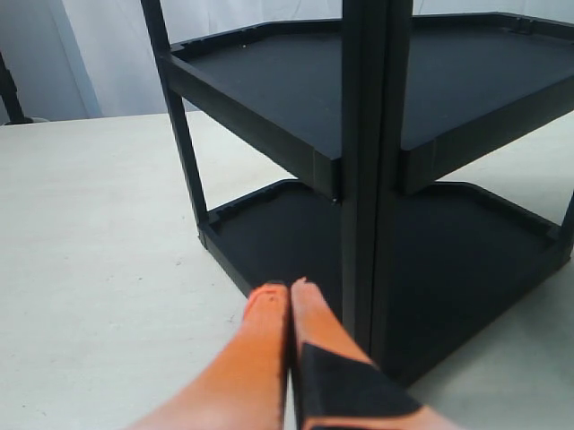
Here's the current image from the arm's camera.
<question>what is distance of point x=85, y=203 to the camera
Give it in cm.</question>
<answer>51.3 cm</answer>
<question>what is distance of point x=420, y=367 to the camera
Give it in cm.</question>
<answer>28.8 cm</answer>
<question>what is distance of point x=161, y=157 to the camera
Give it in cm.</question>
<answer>60.5 cm</answer>
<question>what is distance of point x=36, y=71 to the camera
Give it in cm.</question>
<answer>88.8 cm</answer>
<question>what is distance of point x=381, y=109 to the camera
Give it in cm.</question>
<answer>16.5 cm</answer>
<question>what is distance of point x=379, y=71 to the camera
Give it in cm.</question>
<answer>15.8 cm</answer>
